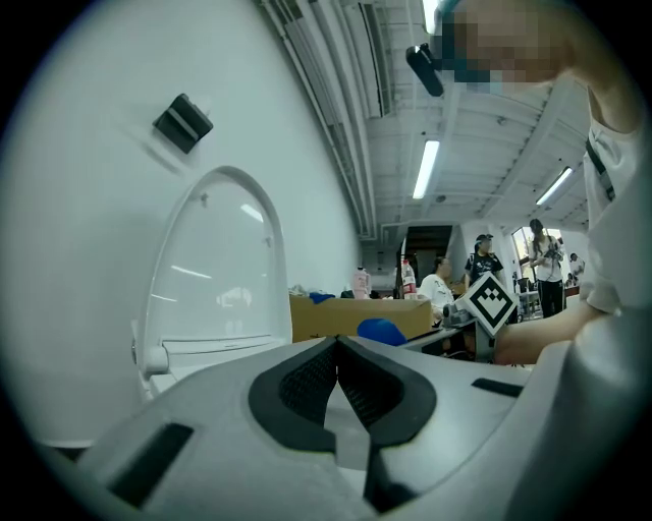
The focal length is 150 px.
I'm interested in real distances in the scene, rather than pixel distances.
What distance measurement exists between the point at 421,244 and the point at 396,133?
119.54 inches

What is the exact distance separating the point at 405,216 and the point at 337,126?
262.5 centimetres

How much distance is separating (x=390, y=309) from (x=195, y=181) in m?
0.815

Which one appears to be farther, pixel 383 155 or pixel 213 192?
pixel 383 155

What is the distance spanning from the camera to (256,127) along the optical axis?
2.098 ft

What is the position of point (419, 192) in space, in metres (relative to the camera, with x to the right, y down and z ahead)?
(1.588, -1.198, 2.364)

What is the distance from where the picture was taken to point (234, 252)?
15.31 inches

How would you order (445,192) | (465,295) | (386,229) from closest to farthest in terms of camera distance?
(465,295) < (445,192) < (386,229)

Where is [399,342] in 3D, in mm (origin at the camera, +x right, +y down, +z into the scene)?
(106, 123, 204)

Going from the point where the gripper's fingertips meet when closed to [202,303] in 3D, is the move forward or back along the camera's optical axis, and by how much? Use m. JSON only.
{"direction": "forward", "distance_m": 0.158}

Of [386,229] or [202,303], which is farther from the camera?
[386,229]

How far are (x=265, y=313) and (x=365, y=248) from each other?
3.979m

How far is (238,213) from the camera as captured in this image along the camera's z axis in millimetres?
422

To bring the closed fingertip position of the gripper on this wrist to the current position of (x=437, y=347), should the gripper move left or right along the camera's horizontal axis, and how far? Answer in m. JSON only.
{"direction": "right", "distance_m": 0.132}

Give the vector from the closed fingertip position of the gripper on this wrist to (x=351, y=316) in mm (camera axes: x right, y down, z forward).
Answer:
(101, 215, 594)

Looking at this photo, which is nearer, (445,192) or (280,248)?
(280,248)

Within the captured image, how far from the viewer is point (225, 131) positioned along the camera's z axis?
0.475m

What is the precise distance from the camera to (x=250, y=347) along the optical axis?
0.315 metres

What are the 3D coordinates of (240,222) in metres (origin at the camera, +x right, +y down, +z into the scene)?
(-0.269, -0.117, 0.427)

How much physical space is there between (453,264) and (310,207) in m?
4.137

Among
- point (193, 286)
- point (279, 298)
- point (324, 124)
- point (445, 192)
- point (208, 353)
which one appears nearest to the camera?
point (208, 353)

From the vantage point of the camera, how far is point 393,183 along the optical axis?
258.8 centimetres

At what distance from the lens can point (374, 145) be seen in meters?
1.931

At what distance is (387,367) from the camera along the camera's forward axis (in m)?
0.064

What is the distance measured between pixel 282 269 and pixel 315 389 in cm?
47.5

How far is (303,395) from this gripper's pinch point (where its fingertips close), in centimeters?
5.2

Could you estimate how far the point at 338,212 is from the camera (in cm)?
222.9
